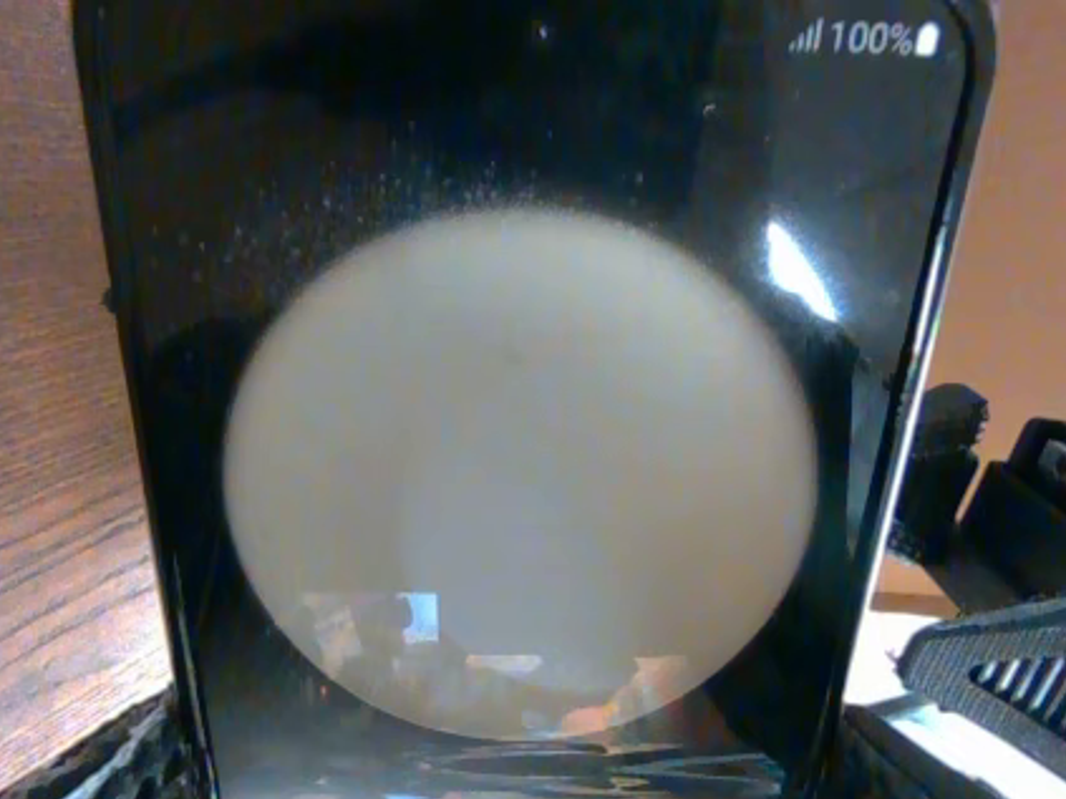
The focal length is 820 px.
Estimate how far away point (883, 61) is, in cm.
6.3
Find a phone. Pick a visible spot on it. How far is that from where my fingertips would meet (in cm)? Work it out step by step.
Where the fingertips would meet: at (515, 745), depth ≈ 9.5 cm
Phone: at (530, 238), depth ≈ 7.0 cm
Forward = object depth - fingertip depth = 7.0 - 9.5 = -2.5 cm
Right of the fingertips ≈ 0.2 cm
Down from the fingertips ≈ -5.2 cm
Total distance = √(forward² + right² + down²) = √((-2.5)² + 0.2² + (-5.2)²) = 5.8 cm
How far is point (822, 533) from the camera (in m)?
0.080
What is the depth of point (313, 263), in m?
0.071
